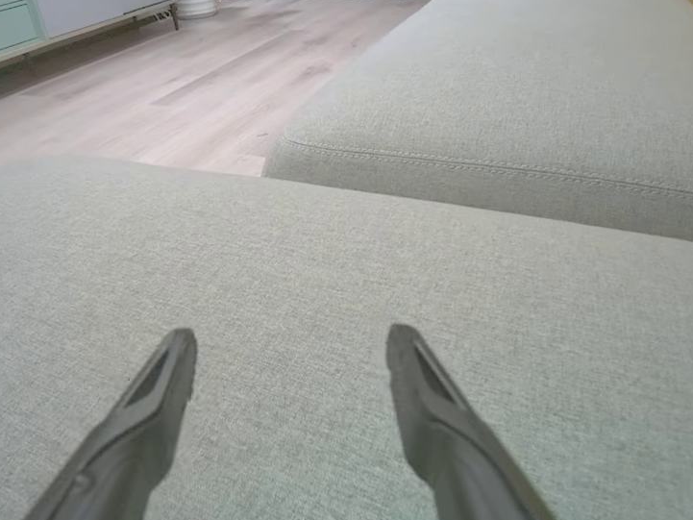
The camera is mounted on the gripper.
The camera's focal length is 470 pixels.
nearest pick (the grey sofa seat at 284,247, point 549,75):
The grey sofa seat at 284,247.
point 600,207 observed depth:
459 millimetres.
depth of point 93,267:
275 millimetres.
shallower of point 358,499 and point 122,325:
Point 358,499.
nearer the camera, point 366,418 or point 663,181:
Point 366,418.
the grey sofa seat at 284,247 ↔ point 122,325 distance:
106 millimetres.
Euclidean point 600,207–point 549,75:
203 millimetres.
